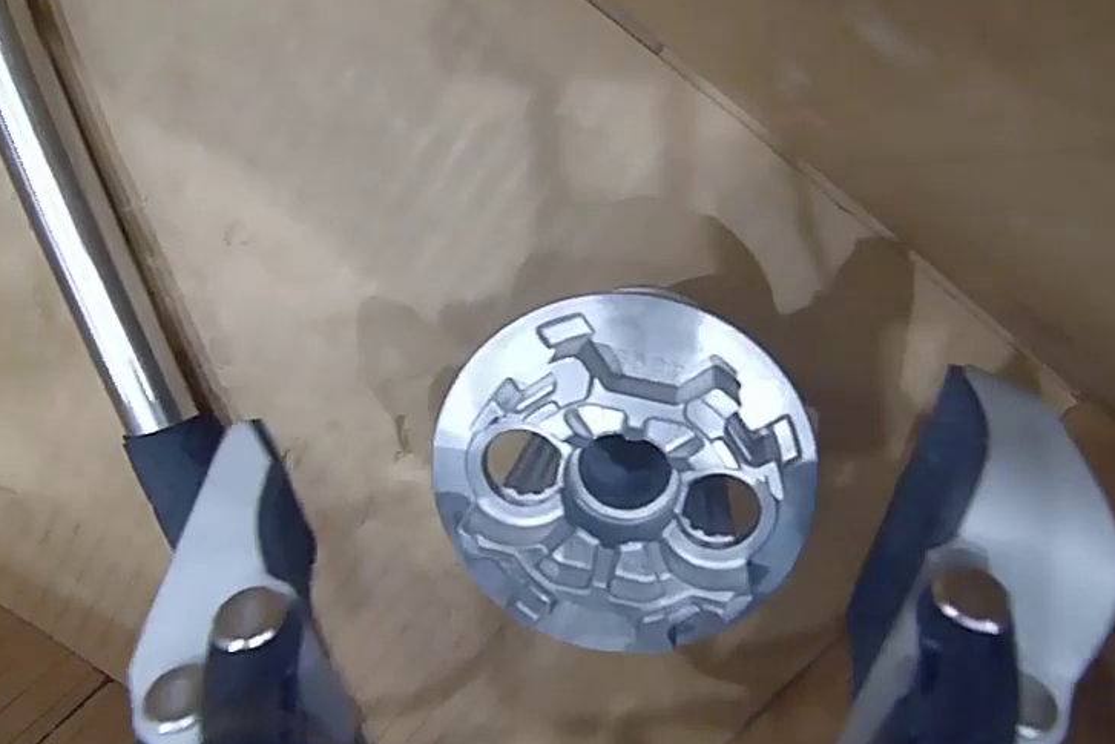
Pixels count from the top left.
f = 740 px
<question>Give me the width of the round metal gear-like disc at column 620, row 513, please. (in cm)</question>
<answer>5.7 cm</answer>
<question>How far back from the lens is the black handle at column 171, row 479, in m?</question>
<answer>0.168 m</answer>
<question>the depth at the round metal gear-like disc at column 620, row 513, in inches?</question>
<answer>4.3 in</answer>
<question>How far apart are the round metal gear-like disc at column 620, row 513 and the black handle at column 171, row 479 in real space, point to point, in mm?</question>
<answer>117 mm</answer>
